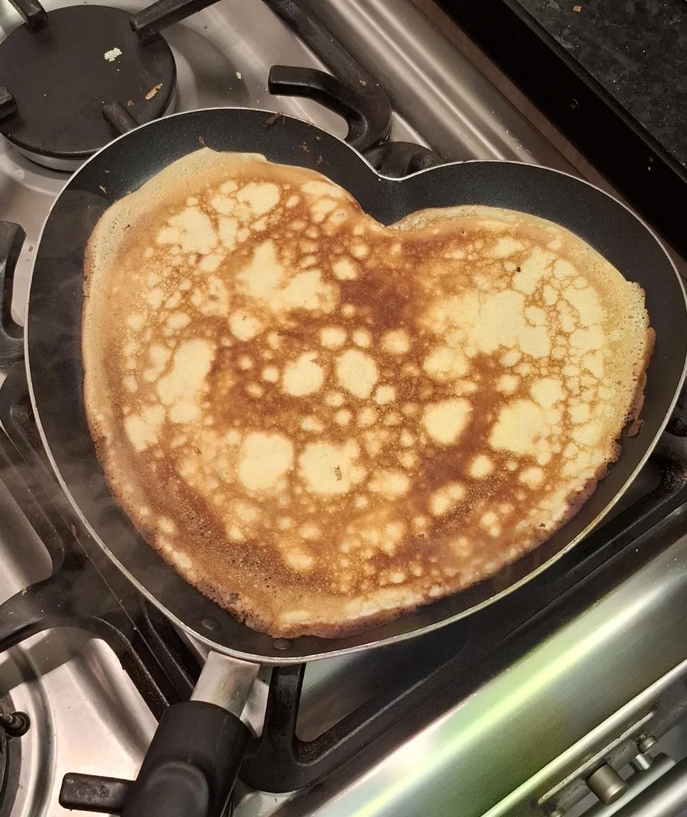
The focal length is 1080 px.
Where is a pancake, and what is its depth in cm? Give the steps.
Location: (347, 389)
Opposite edges: (86, 357), (637, 418)
Size in pixels = √((637 − 86)² + (418 − 357)²) = 554 px
Physical size ≈ 20.0 cm
Distance from the camera = focal length × physical size ÷ size in pixels = 1080 × 20.0 ÷ 554 = 39.0 cm
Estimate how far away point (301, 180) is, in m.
0.414
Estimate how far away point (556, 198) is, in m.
0.406
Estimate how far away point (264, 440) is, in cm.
38.5
